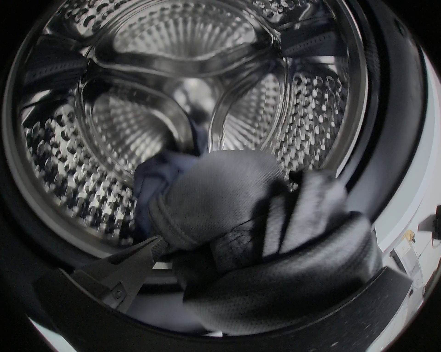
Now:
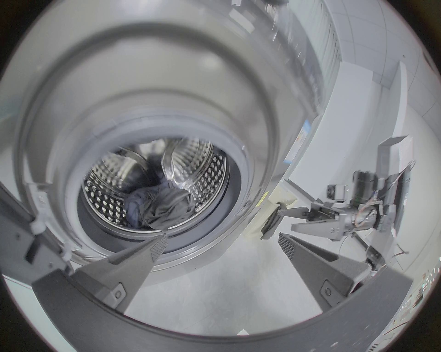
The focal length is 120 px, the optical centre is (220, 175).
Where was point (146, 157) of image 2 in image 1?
[185, 111]
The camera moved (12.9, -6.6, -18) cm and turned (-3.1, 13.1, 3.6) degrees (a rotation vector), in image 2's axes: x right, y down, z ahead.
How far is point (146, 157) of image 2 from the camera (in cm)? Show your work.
Same point in image 1: (185, 111)
Lens distortion: too large to triangulate
Depth by eye ≈ 35.8 cm
